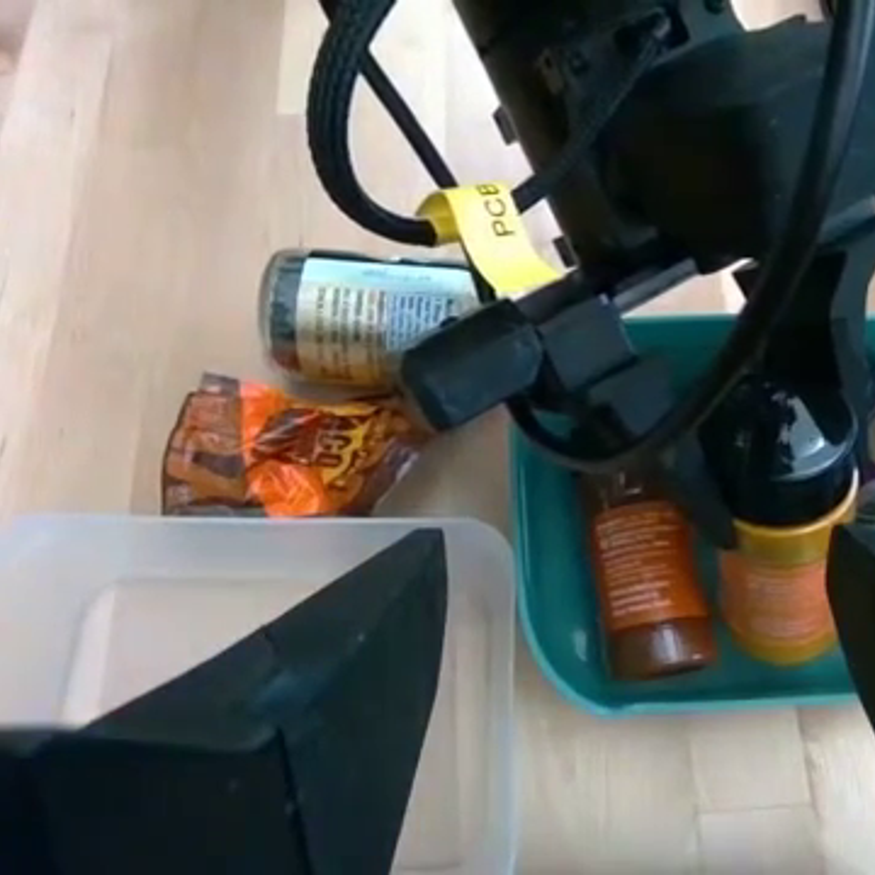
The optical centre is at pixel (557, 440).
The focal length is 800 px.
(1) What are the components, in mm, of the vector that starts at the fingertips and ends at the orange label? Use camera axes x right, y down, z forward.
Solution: (64, 20, 140)
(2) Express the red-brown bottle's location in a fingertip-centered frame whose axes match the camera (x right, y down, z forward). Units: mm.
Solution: (26, 39, 197)
